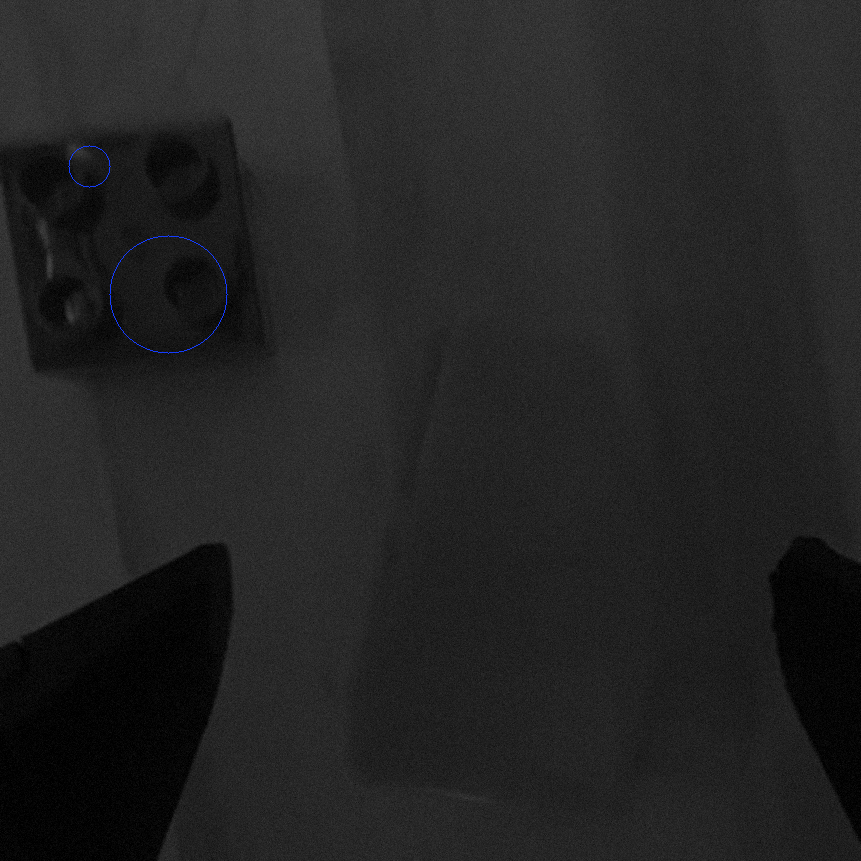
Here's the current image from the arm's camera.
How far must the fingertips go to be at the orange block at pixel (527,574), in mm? The fingertips are 12 mm from the orange block at pixel (527,574).
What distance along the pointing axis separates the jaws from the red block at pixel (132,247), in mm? The red block at pixel (132,247): 10 mm.
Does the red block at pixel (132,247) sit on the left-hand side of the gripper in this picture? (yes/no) Yes.
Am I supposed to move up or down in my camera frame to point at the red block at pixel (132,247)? Needs to go up.
